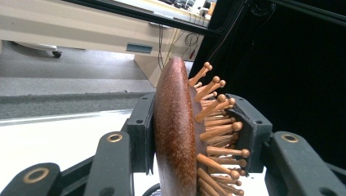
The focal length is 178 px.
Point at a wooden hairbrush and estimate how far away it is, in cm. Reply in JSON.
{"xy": [175, 134], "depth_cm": 7.4}
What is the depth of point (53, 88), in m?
1.250
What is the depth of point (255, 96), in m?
1.321
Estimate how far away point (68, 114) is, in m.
1.110
